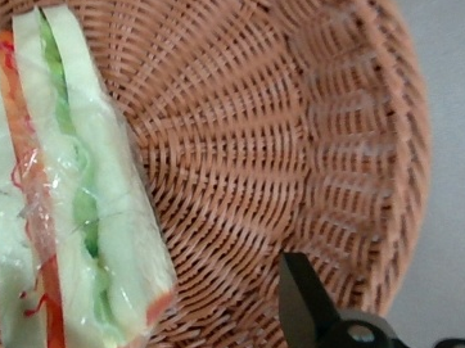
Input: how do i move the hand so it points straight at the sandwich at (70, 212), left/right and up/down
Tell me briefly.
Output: 22 mm left and 16 mm up should do it.
